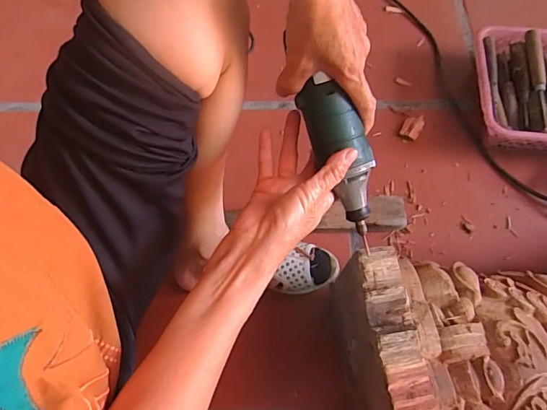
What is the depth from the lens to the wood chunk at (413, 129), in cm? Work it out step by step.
Edge pixels: (421, 115), (409, 140)
True size across the line of sight ≈ 5.0 cm
Size in the image = √((421 − 409)² + (140 − 115)²) = 28 px
Focal length ≈ 430 px
Depth = focal length × true size ÷ size in the image = 430 × 5.0 ÷ 28 = 76.8 cm
